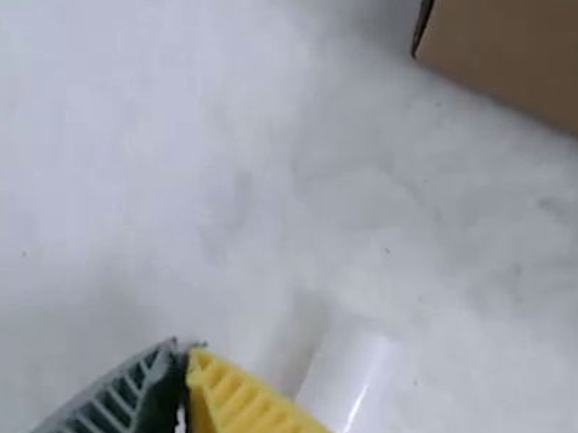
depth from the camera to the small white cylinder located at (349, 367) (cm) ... 15.3
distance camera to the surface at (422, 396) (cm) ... 15.9
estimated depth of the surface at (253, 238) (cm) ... 17.3
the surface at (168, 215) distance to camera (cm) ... 17.8
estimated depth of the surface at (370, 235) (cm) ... 17.0
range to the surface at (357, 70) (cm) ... 18.1
